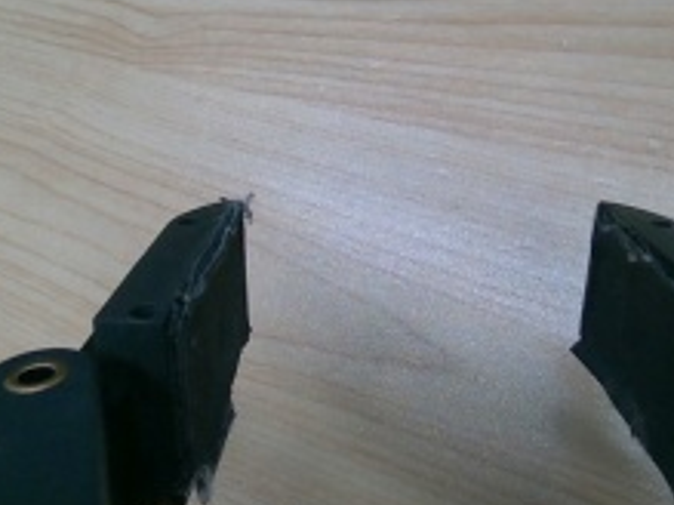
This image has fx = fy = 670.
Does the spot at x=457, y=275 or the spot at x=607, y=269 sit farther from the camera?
The spot at x=457, y=275, I'd say.
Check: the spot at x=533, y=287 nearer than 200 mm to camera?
Yes
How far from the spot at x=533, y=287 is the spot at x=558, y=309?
About 6 mm, straight-line.
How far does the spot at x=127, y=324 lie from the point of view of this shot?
Its depth is about 70 mm.
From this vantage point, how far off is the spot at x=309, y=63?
The camera is 164 mm from the spot at x=309, y=63.
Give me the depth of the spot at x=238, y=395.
Maybe 127 mm.
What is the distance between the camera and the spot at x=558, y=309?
I'd say 121 mm.
